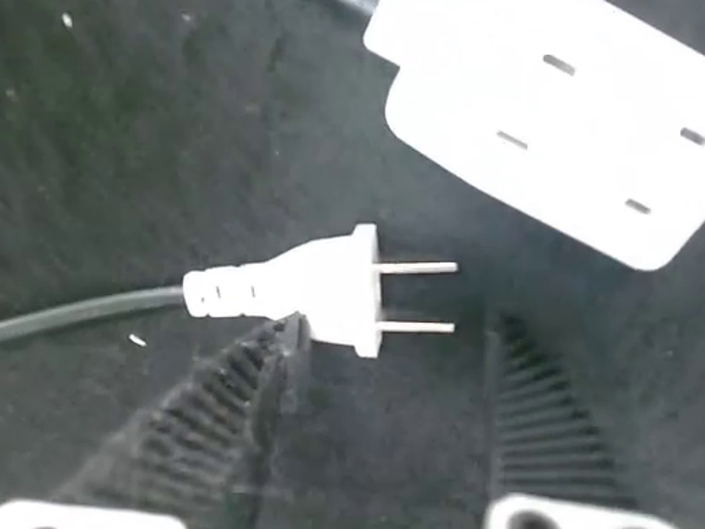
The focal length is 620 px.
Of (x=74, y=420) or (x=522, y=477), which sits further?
(x=74, y=420)

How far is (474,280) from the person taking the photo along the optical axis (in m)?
0.116

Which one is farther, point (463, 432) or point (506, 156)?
point (463, 432)

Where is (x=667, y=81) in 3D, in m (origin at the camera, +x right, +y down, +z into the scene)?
(0.039, -0.023, 0.077)

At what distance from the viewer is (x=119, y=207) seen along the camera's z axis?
113 mm

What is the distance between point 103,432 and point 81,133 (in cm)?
6.9

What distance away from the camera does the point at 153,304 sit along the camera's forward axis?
0.401ft

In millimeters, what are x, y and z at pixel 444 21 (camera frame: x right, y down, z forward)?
(12, -31, 78)

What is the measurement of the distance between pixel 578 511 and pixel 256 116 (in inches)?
2.95

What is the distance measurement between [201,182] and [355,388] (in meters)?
0.053

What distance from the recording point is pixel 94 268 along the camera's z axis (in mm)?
119

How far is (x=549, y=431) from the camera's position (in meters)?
0.093

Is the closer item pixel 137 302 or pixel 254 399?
pixel 254 399

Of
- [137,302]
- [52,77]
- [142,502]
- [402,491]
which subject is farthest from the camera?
[402,491]

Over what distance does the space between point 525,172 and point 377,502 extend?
0.298 feet

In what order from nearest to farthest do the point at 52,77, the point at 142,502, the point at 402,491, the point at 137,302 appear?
1. the point at 142,502
2. the point at 52,77
3. the point at 137,302
4. the point at 402,491

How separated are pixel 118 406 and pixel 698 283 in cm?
11.8

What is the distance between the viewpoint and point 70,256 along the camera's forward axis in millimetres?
118

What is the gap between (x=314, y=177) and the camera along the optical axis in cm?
10.8

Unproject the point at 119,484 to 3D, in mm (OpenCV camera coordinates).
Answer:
(-31, 29, 83)

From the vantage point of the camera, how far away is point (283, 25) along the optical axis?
0.316 ft

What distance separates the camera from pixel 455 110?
84 mm

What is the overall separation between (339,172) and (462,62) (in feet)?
0.109
